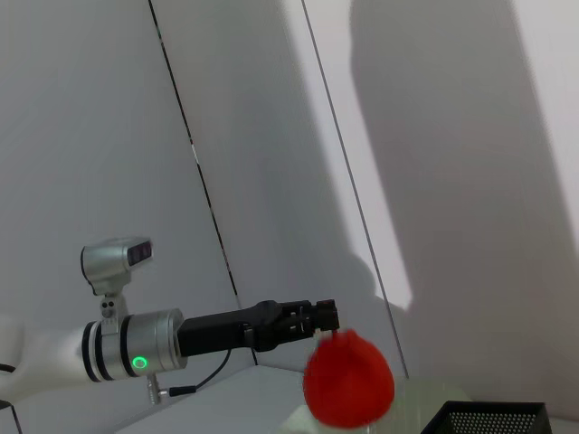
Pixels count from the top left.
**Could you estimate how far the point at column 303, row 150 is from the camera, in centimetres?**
About 76.7 centimetres.

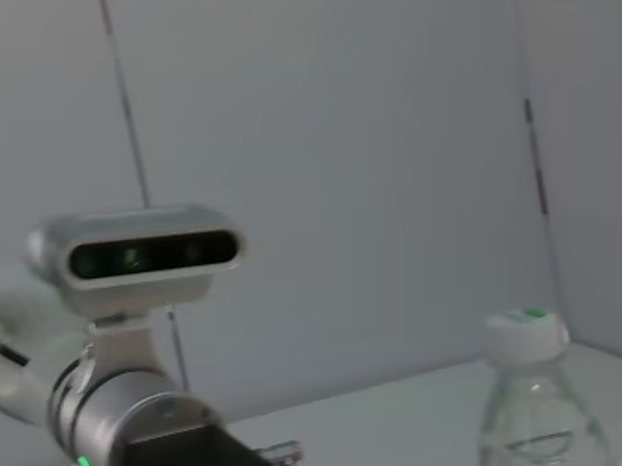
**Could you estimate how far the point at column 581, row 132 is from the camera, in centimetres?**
About 94.9 centimetres.

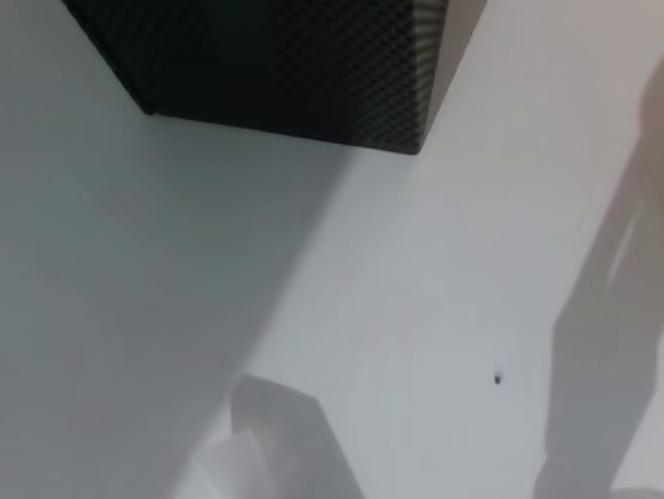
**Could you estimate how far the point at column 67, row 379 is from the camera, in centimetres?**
About 22.2 centimetres.

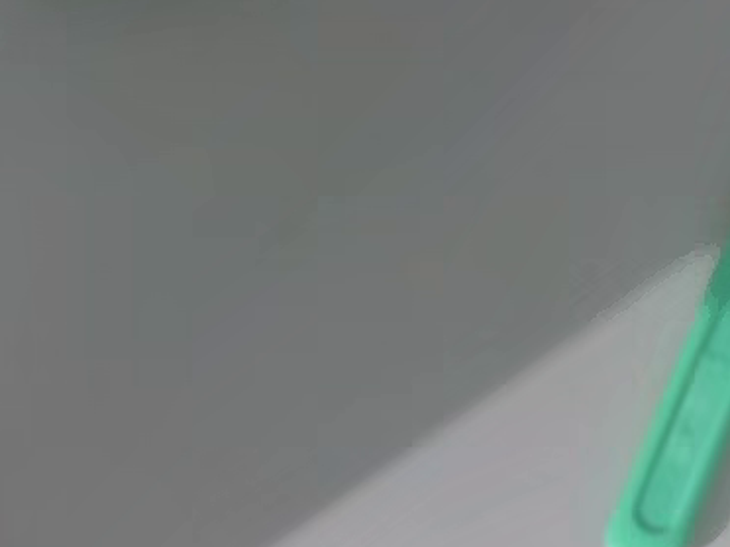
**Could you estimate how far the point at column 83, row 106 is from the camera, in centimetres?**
About 28.2 centimetres.

